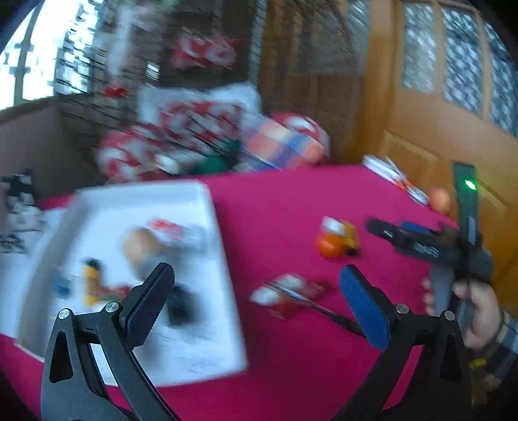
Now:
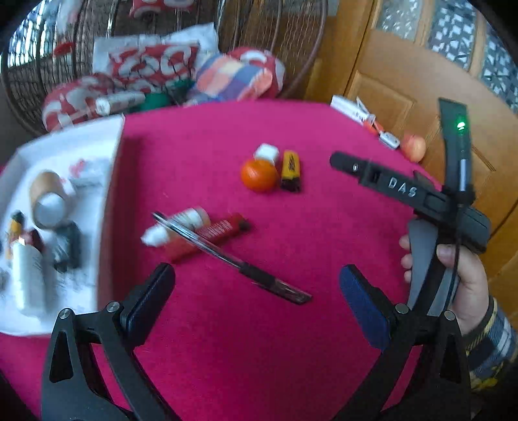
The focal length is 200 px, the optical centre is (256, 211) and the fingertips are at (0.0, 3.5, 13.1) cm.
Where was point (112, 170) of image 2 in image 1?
[219, 238]
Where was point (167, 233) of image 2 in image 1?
[279, 295]
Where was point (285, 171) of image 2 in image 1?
[349, 242]
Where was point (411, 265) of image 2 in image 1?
[434, 301]
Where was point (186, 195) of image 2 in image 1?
[276, 261]
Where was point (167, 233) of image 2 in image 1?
[278, 294]
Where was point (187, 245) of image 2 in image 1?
[295, 303]
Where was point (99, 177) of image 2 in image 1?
[199, 243]
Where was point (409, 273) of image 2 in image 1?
[433, 308]
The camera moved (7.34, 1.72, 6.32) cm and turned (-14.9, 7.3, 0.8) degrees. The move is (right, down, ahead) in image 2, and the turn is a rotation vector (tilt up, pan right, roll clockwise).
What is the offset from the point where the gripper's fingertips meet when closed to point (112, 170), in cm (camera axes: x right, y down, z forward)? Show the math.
Match in image 1: (219, 238)
Lens distortion: too large to triangulate
Depth by eye ≈ 16.4 cm
Right of the camera ≈ -14.9 cm
Down from the camera ≈ -4.3 cm
From the fingertips = (right, down, depth) − fingertips = (-14.9, -4.3, 16.4) − (0.0, 3.5, 13.1) = (-14.9, -7.8, 3.3) cm
If I closed now, would that point be between the fingertips? no
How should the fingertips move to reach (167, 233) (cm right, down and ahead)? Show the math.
Match in image 1: (279, 295)
Lens distortion: too large to triangulate
Depth by eye ≈ 15.7 cm
Right of the camera ≈ -7.5 cm
Down from the camera ≈ 1.9 cm
From the fingertips = (right, down, depth) − fingertips = (-7.5, 1.9, 15.7) − (0.0, 3.5, 13.1) = (-7.5, -1.6, 2.6) cm
If I closed now, would that point be between the fingertips? no
